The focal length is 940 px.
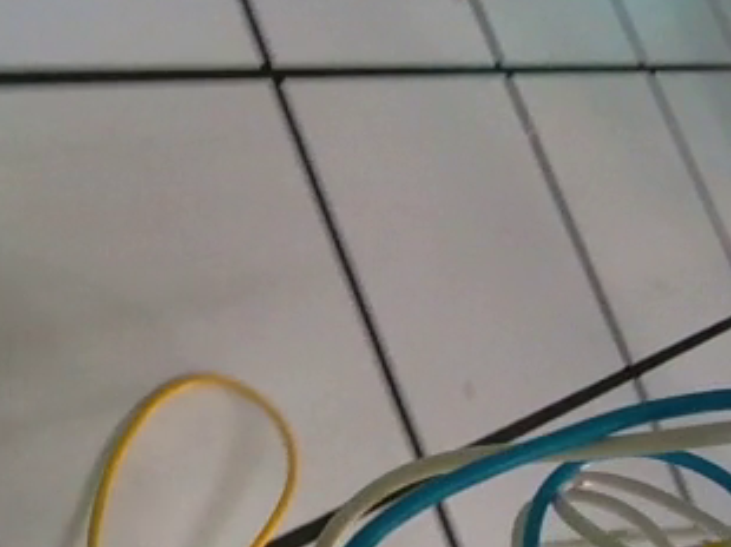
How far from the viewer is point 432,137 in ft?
0.84

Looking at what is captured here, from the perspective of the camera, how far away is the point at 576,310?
0.28m

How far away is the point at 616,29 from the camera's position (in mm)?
363

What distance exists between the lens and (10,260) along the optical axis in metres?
0.16

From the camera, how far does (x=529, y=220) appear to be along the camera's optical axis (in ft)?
0.90

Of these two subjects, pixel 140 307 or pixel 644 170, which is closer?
pixel 140 307

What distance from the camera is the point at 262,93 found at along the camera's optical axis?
0.713ft

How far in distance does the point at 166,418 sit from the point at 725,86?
1.093 feet

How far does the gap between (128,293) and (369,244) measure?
6.9 cm

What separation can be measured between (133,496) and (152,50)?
0.313 ft

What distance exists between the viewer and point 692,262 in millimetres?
337

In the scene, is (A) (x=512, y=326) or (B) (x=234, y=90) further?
(A) (x=512, y=326)

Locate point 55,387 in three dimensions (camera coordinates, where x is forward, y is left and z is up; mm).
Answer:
(156, 53, -20)

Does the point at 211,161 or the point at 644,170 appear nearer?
the point at 211,161

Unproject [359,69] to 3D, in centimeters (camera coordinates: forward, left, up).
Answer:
(24.6, 0.2, 5.4)

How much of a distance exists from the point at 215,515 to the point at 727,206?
0.27 metres

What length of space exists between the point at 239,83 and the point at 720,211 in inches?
8.92

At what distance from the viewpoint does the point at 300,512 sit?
0.599ft

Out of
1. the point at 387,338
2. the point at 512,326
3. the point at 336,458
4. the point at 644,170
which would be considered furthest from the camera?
the point at 644,170

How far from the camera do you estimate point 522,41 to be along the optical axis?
31.0cm

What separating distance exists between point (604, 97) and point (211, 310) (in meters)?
0.20

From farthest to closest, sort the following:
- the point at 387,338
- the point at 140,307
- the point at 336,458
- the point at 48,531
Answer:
the point at 387,338 → the point at 336,458 → the point at 140,307 → the point at 48,531

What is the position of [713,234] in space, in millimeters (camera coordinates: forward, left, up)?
(355, -127, 14)
